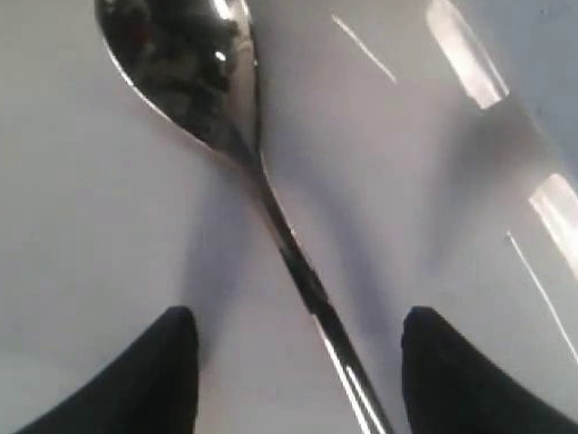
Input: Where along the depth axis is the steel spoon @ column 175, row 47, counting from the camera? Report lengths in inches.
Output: approx. 4.4 in
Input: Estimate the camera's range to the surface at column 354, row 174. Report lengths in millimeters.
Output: approx. 132 mm
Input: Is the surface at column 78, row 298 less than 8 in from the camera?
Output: yes
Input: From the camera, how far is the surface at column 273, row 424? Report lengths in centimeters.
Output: approx. 13.3 cm
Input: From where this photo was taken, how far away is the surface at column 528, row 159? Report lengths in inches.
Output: approx. 5.5 in
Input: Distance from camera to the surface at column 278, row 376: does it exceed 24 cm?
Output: no
